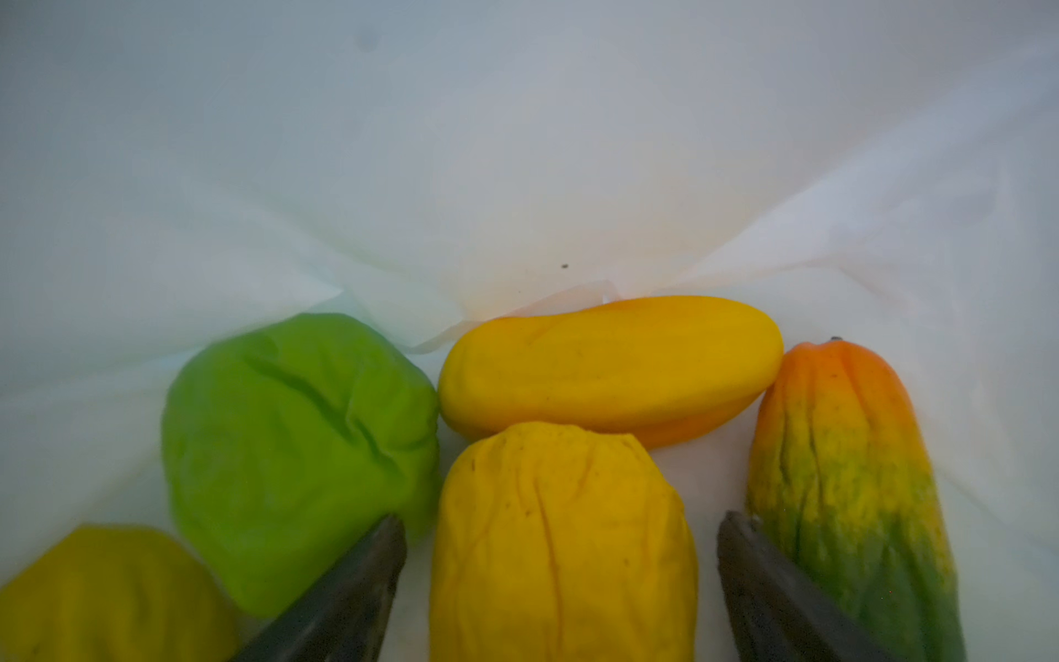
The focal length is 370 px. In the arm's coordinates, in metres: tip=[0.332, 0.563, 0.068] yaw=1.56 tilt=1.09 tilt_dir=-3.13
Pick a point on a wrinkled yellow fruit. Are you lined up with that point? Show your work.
Wrinkled yellow fruit: pixel (561, 550)
Spot straight below the gripper: (554, 530)
Error right in the image ≈ 0.002 m
Error up in the image ≈ -0.006 m
Image right, in the arm's axes = (cos(yaw), sin(yaw)) = (cos(1.56), sin(1.56)) = (0.011, 1.000)
Image up, in the arm's axes = (-sin(yaw), cos(yaw)) = (-1.000, 0.011)
Move = error right × image right + error up × image up = 0.002 × (0.011, 1.000) + (-0.006) × (-1.000, 0.011) = (0.006, 0.002) m
Goal = tip + move = (0.332, 0.563) + (0.006, 0.002) = (0.338, 0.565) m
Distance to move = √(0.006² + 0.002²) = 0.006 m
Lined up (within 0.02 m)? 0.006 < 0.02, so yes
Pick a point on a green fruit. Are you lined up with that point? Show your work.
Green fruit: pixel (298, 447)
Spot straight below the gripper: (554, 530)
Error right in the image ≈ -0.067 m
Error up in the image ≈ 0.017 m
Image right, in the arm's axes = (cos(yaw), sin(yaw)) = (cos(1.56), sin(1.56)) = (0.011, 1.000)
Image up, in the arm's axes = (-sin(yaw), cos(yaw)) = (-1.000, 0.011)
Move = error right × image right + error up × image up = -0.067 × (0.011, 1.000) + 0.017 × (-1.000, 0.011) = (-0.018, -0.067) m
Goal = tip + move = (0.332, 0.563) + (-0.018, -0.067) = (0.314, 0.496) m
Distance to move = √((-0.018)² + (-0.067)²) = 0.069 m
Lined up (within 0.02 m)? 0.069 ≥ 0.02, so no
